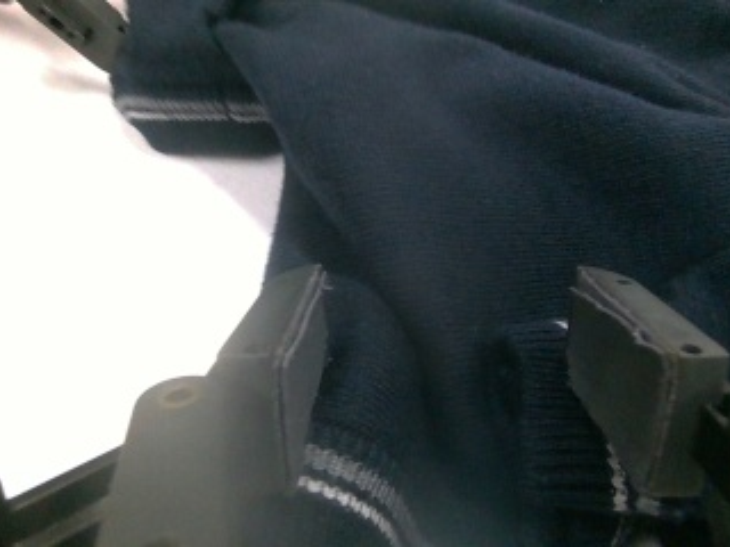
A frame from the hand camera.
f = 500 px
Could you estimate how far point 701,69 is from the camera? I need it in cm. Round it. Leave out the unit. 19
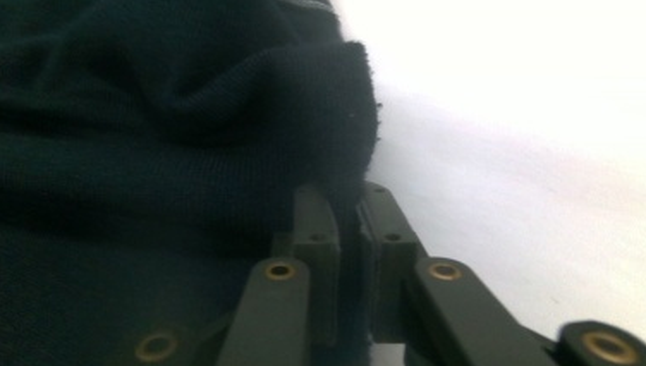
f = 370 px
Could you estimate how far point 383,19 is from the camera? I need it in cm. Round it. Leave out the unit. 20
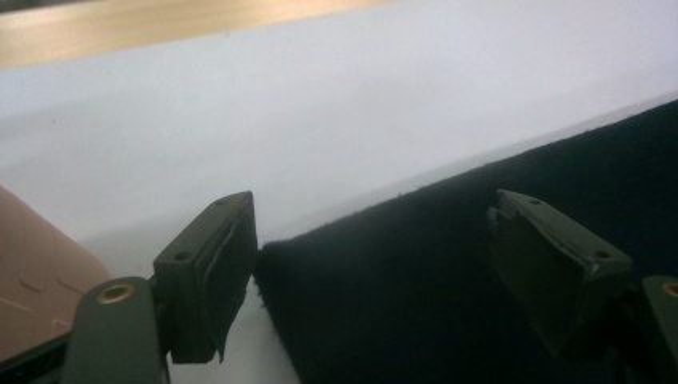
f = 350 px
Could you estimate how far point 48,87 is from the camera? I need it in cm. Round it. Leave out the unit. 18
